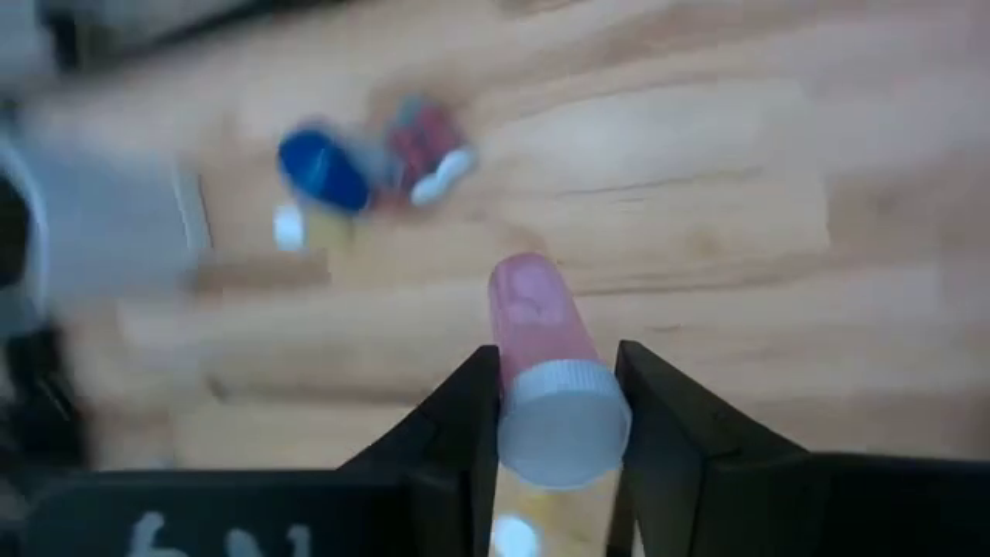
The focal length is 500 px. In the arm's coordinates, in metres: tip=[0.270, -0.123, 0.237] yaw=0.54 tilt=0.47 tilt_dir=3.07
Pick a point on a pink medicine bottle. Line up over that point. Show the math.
Pink medicine bottle: at (545, 387)
Going straight down, the gripper lands at: (547, 366)
Offset right in the image ≈ 0.006 m
Offset up in the image ≈ 0.002 m
Image right, in the arm's axes = (cos(yaw), sin(yaw)) = (cos(0.54), sin(0.54)) = (0.858, 0.514)
Image up, in the arm's axes = (-sin(yaw), cos(yaw)) = (-0.514, 0.858)
Move = offset right · image right + offset up · image up = 0.006 · (0.858, 0.514) + 0.002 · (-0.514, 0.858) = (0.004, 0.005) m
Goal = tip + move = (0.270, -0.123) + (0.004, 0.005) = (0.274, -0.118) m
Length of the move = √(0.004² + 0.005²) = 0.006 m
Lined up to begin with (within 0.02 m)? 0.006 < 0.02, so yes
